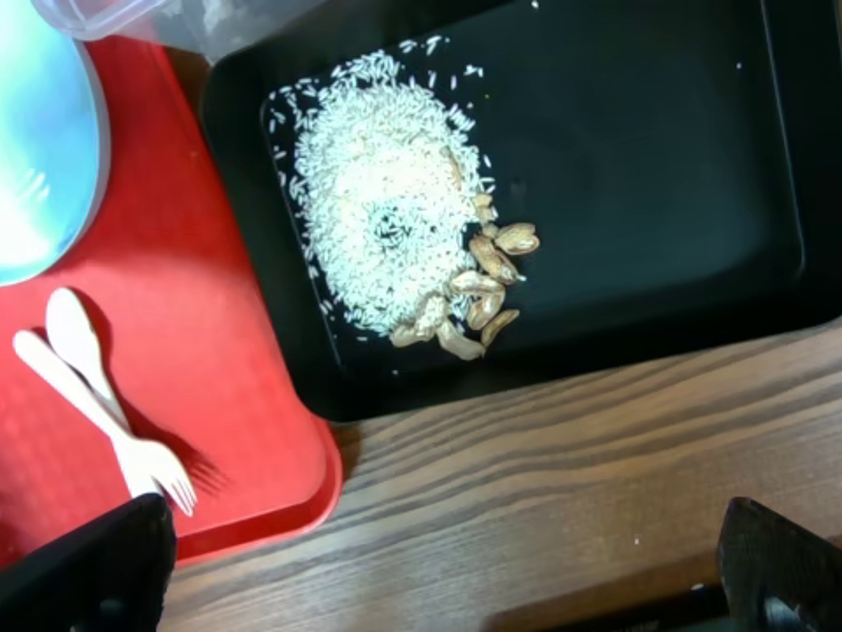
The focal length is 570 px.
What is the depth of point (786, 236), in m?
0.270
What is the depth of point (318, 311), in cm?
31.9
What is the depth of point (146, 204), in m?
0.327
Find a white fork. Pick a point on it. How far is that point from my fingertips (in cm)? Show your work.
Where the fingertips would meet: at (444, 524), depth ≈ 9.5 cm
White fork: at (148, 453), depth ≈ 35.7 cm
Forward = object depth - fingertip depth = 35.7 - 9.5 = 26.2 cm
Right of the fingertips ≈ -18.7 cm
Down from the fingertips ≈ 5.3 cm
Total distance = √(forward² + right² + down²) = √(26.2² + (-18.7)² + 5.3²) = 32.6 cm
